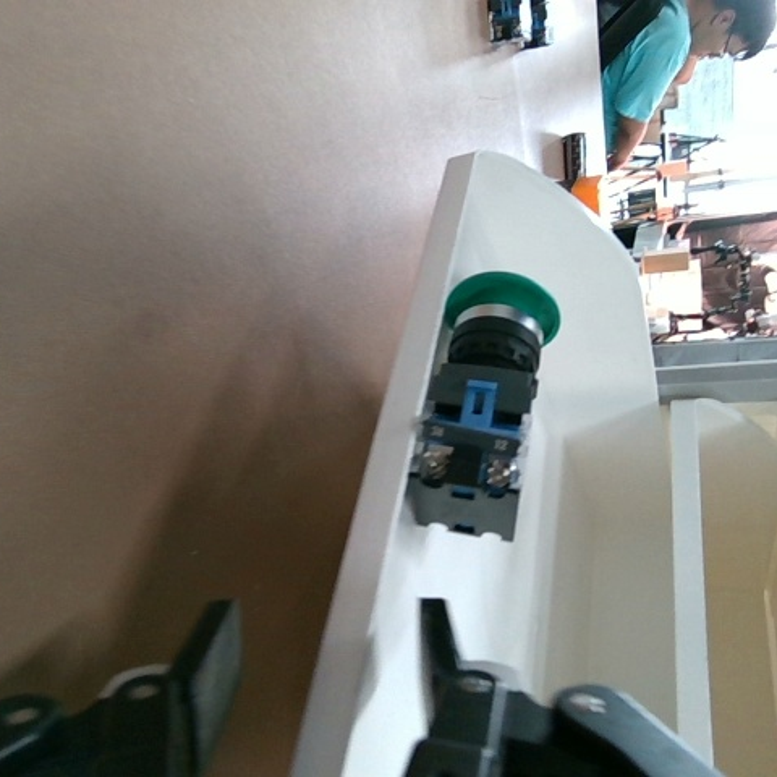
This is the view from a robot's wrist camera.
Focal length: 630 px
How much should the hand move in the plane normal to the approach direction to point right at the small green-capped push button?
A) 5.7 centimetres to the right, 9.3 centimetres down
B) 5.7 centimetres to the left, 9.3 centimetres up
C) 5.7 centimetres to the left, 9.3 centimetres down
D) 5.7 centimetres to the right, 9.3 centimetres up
D) 5.7 centimetres to the right, 9.3 centimetres up
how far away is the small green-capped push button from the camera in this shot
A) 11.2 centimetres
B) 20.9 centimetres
B) 20.9 centimetres
